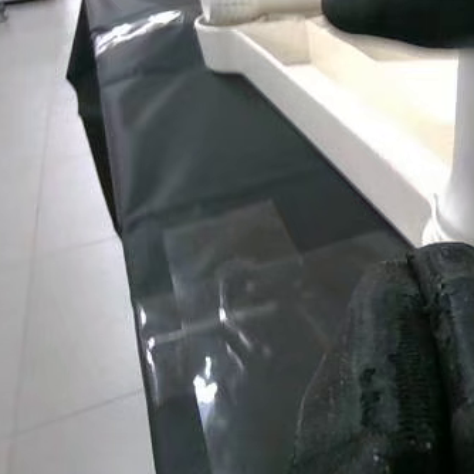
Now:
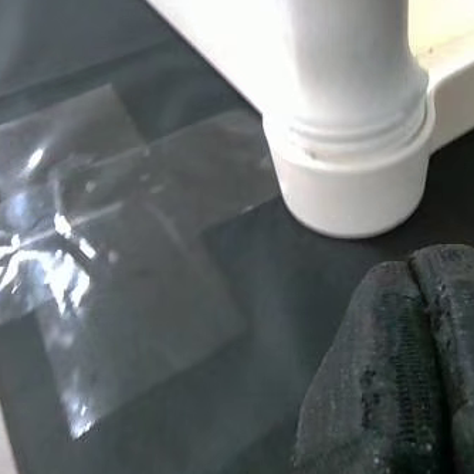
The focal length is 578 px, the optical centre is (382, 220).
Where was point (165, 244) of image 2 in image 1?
[313, 345]
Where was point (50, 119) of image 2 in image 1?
[219, 225]
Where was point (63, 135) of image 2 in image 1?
[229, 239]
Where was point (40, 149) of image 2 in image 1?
[210, 250]
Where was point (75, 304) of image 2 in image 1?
[231, 391]
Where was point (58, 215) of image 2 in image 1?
[221, 308]
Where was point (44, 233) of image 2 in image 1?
[208, 323]
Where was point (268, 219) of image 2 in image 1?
hidden
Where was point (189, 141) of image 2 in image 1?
[338, 255]
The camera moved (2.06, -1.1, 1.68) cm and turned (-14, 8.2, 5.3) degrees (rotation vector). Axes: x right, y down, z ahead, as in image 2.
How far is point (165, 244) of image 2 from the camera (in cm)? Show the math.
Match in image 1: (313, 345)
Lens distortion: small
Corrected for the turn = (313, 345) rotated by (14, -8.2, -5.3) degrees = (235, 213)
Shift in x = 235 - 165 = 70 px
Pixels from centre = 235 - 382 = -147 px
Depth = (focal length * move right - pixels from centre * move ahead) / shift = (578 * 2.06 - (-147) * 1.68) / 70 = (1190.68 - (-246.96)) / 70 = 1437.64 / 70 = 20.5 cm
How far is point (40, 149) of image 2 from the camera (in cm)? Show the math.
Match in image 1: (210, 250)
Lens distortion: small
Corrected for the turn = (210, 250) rotated by (14, -8.2, -5.3) degrees = (109, 126)
Shift in x = 109 - 40 = 69 px
Pixels from centre = 109 - 382 = -273 px
Depth = (focal length * move right - pixels from centre * move ahead) / shift = (578 * 2.06 - (-273) * 1.68) / 69 = (1190.68 - (-458.64)) / 69 = 1649.32 / 69 = 23.9 cm
